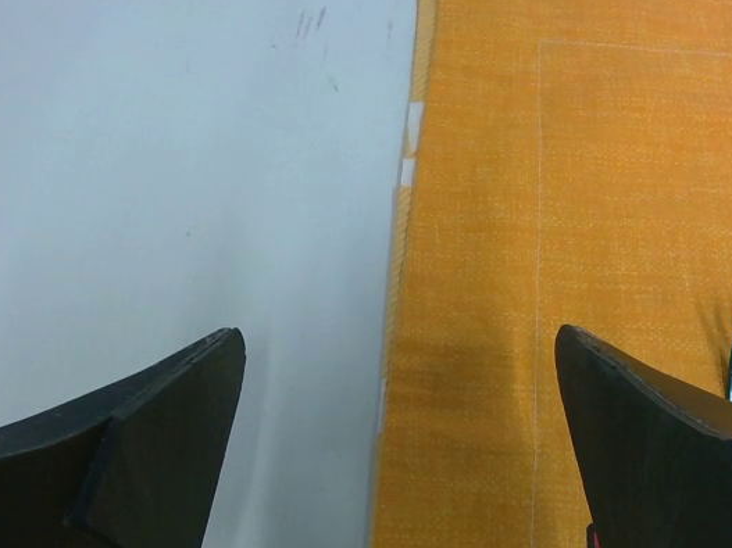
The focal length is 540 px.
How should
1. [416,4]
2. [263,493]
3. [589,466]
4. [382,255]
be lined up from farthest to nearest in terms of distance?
[416,4] > [382,255] > [263,493] > [589,466]

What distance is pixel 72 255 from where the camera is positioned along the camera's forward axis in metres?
0.206

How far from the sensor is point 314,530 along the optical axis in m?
0.163

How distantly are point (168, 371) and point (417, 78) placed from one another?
0.166 meters

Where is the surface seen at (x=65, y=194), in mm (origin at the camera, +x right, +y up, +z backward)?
(-117, 31, -217)

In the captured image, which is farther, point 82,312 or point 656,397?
point 82,312

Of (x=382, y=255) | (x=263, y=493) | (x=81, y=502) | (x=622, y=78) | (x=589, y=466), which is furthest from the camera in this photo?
(x=622, y=78)

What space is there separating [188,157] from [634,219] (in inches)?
6.84

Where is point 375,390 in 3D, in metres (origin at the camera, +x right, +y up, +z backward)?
(0.003, -0.038, -0.178)

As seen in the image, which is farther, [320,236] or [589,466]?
[320,236]

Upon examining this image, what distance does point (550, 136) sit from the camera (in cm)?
21.1

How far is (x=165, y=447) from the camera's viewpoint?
104 mm

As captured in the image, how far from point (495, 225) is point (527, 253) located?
0.051ft

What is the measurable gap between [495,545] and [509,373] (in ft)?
0.169

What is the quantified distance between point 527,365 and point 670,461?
93 millimetres

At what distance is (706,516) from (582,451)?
0.172 feet

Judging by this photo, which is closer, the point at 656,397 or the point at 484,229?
the point at 656,397

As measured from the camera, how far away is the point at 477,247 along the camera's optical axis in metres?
0.194

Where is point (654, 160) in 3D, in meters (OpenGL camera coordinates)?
(0.112, 0.044, -0.203)

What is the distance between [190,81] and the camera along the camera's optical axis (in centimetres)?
23.6

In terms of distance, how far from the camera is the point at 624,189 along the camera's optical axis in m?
0.199

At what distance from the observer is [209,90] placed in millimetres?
233

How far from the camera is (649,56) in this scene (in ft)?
0.733
